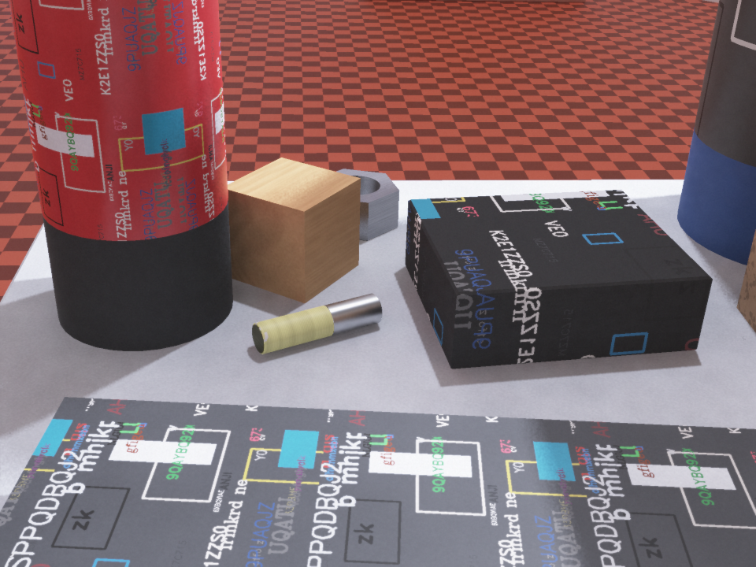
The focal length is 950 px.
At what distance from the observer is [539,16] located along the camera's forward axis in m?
3.376

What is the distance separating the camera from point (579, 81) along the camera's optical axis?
2687 millimetres

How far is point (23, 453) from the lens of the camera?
261 mm

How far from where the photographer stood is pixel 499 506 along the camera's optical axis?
0.701 ft

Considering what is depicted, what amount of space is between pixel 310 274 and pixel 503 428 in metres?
0.119

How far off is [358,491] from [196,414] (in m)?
0.050

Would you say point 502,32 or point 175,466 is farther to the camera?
point 502,32

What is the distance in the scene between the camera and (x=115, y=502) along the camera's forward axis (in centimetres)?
21.1

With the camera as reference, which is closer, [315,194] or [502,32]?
[315,194]

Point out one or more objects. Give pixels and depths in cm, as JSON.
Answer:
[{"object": "box", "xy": [551, 278], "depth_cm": 30.0}, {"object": "battery", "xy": [316, 323], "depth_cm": 31.1}]

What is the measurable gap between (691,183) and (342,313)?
170mm

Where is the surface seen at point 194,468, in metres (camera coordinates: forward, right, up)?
(0.222, -0.043, -0.043)

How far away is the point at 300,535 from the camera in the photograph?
0.204m

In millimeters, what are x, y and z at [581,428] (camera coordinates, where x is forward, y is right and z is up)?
(240, 52, -37)

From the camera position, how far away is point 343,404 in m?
0.286

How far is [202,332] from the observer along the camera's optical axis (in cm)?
31.6

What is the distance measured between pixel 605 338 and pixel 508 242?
0.046m
